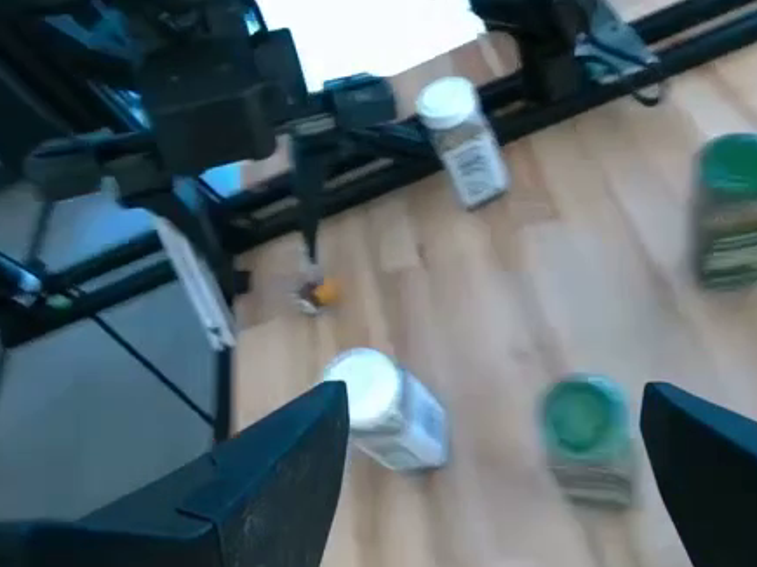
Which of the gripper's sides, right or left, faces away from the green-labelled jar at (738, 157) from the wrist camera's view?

left

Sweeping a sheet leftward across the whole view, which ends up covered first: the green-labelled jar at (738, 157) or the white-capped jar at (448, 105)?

the green-labelled jar

